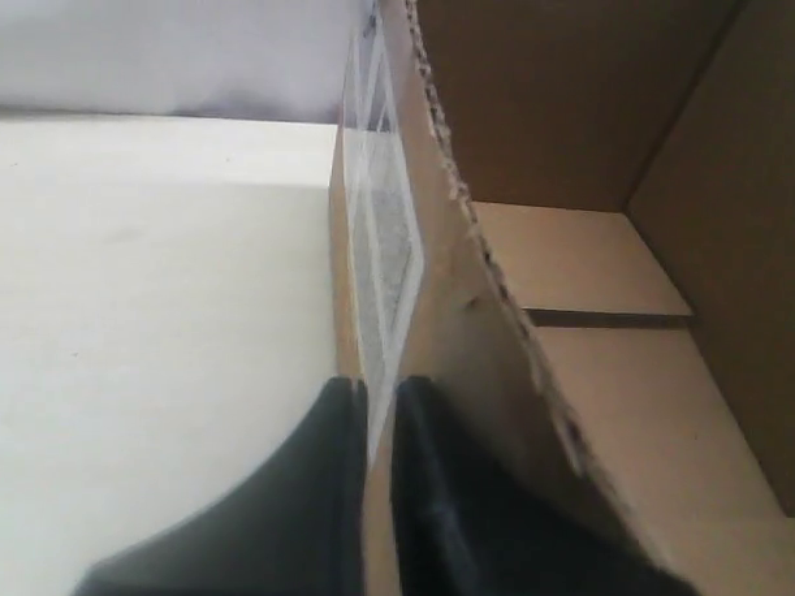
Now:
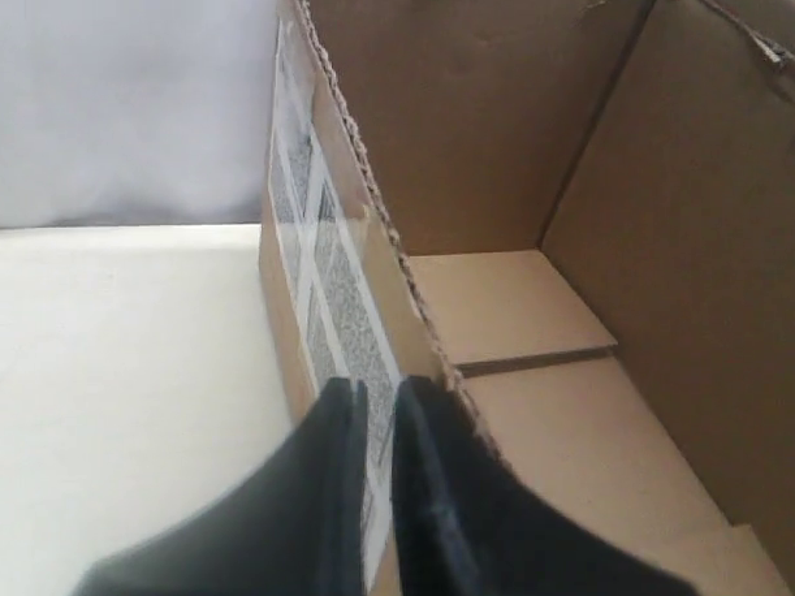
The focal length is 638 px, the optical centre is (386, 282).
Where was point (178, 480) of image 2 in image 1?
[297, 323]
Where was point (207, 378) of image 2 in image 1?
[316, 247]
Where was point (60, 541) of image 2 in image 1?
[201, 360]
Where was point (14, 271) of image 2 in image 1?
[143, 151]
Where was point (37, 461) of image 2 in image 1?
[176, 299]
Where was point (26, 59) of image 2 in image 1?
out of view
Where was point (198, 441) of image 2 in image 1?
[311, 295]
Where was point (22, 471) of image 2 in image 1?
[165, 306]
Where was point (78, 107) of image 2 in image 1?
out of view
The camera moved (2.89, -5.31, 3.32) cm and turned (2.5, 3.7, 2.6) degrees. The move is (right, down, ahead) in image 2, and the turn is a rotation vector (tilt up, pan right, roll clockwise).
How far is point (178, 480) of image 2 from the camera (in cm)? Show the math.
In image 1: (297, 323)
Lens distortion: small
Without the rotation = (297, 323) rotated by (-2.5, -3.7, -2.6) degrees = (257, 357)
Disparity in y = 357 - 480 = -123 px
Pixels from centre = 357 - 282 = 75 px
Depth = (focal length × move down - pixels from centre × move ahead) / disparity = (638 × (-5.31) - 75 × 3.32) / (-123) = (-3387.78 - 249) / (-123) = -3636.78 / (-123) = 29.6 cm
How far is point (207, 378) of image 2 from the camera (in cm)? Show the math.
In image 1: (316, 247)
Lens distortion: small
Without the rotation = (316, 247) rotated by (-2.5, -3.7, -2.6) degrees = (273, 279)
Disparity in y = 279 - 378 = -99 px
Pixels from centre = 279 - 282 = -3 px
Depth = (focal length × move down - pixels from centre × move ahead) / disparity = (638 × (-5.31) - (-3) × 3.32) / (-99) = (-3387.78 - (-9.96)) / (-99) = -3377.82 / (-99) = 34.1 cm
